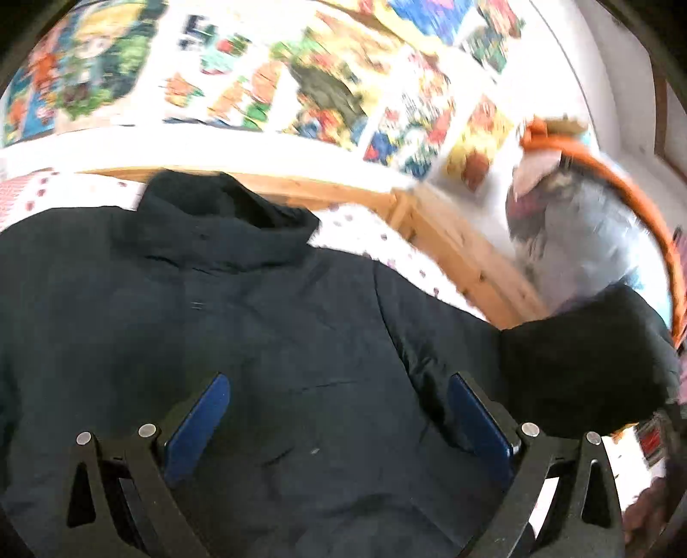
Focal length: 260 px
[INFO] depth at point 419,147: 693 mm
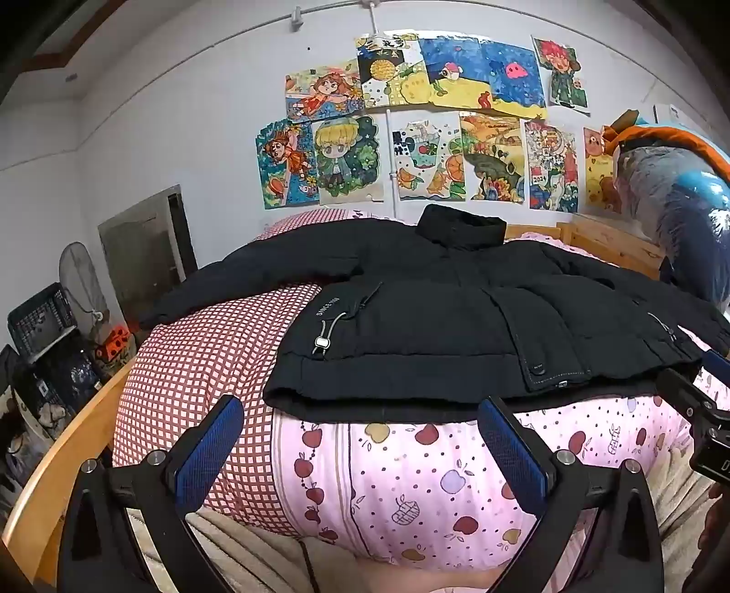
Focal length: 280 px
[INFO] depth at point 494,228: 647 mm
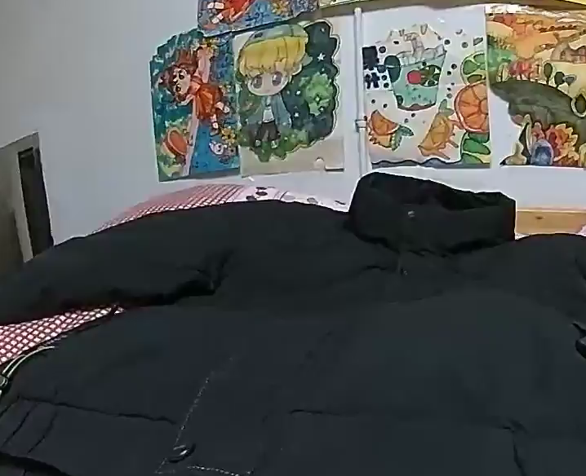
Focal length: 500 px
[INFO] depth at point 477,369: 198 mm
